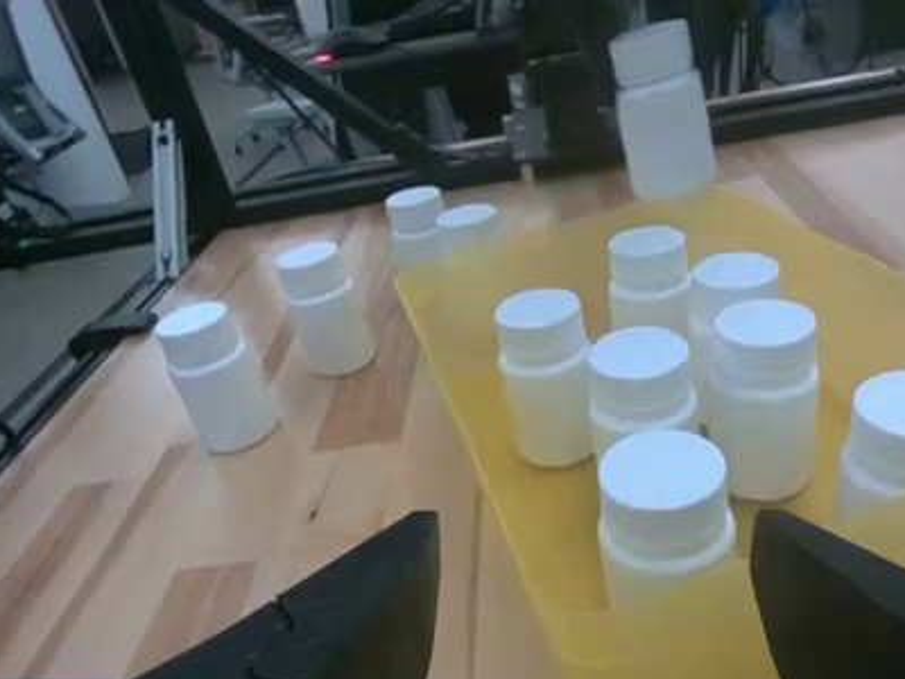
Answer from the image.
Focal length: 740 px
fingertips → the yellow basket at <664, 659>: 103 mm.
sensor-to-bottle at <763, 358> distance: 254 mm.
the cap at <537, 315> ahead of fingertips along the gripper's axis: 197 mm.
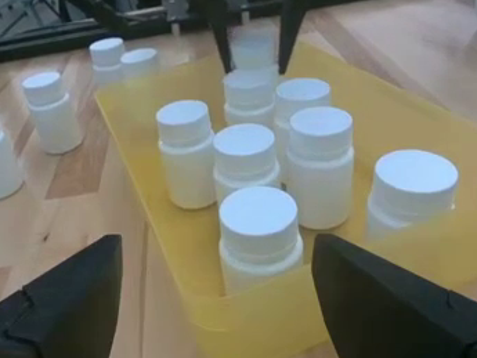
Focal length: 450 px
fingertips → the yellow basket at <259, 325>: 102 mm.
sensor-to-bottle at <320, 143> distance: 254 mm.
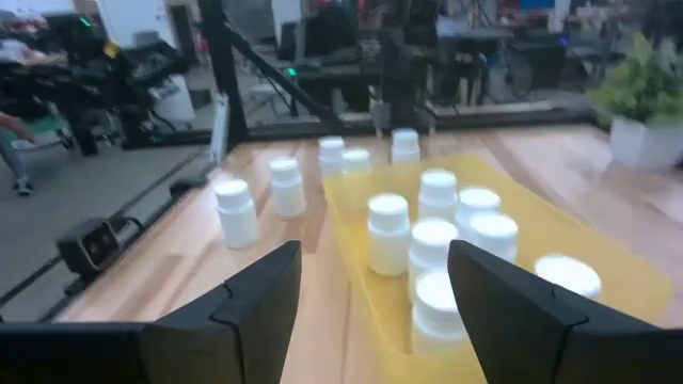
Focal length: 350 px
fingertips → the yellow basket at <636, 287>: 224 mm.
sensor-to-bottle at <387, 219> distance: 308 mm.
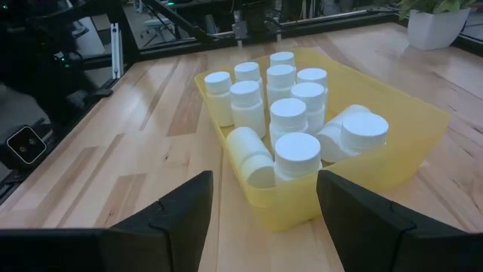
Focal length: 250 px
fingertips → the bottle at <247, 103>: 189 mm.
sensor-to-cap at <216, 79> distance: 326 mm.
